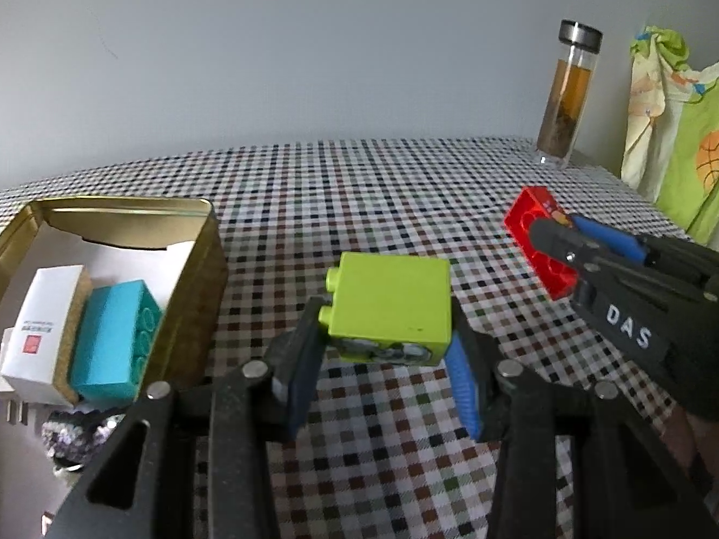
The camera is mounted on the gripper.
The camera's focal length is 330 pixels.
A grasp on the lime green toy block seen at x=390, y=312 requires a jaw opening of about 1.5 inches.
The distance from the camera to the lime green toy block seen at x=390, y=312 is 4.0 inches.
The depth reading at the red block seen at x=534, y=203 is 7.3 inches.
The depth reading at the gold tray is 7.4 inches.
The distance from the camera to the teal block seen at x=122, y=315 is 4.7 inches.
